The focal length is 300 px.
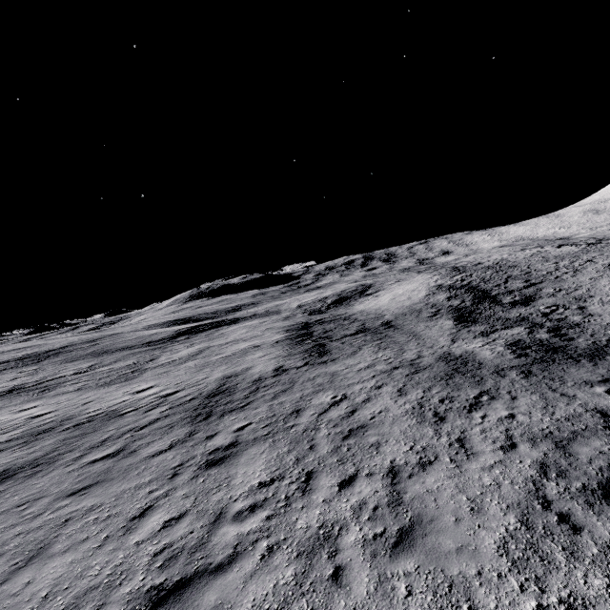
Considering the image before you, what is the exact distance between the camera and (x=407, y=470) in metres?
7.41

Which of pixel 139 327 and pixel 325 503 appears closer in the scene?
pixel 325 503

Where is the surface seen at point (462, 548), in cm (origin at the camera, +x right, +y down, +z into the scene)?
(268, 414, 518)

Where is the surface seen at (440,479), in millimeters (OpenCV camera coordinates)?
(3068, 3951, 6891)

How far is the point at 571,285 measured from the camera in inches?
1080

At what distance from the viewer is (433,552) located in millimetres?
5203

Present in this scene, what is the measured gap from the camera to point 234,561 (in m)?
5.67

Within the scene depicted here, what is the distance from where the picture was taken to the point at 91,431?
544 inches

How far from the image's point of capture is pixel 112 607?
516cm

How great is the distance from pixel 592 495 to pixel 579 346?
11.3 m

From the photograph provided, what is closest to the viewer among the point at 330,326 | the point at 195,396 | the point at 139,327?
the point at 195,396

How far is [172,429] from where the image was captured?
1235 cm

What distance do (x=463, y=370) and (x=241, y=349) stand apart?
56.1ft

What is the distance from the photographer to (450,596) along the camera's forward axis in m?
4.47

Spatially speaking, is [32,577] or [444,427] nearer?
[32,577]

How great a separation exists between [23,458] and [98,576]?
962 cm

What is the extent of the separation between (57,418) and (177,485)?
1276 cm

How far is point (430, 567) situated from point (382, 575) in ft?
2.57

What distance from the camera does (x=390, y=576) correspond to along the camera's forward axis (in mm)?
4918

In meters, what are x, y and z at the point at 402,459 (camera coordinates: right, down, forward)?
(2.51, 3.99, 7.85)

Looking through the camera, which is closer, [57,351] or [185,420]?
[185,420]

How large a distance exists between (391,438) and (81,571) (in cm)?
765

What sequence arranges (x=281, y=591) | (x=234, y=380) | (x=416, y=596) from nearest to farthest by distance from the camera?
(x=416, y=596)
(x=281, y=591)
(x=234, y=380)
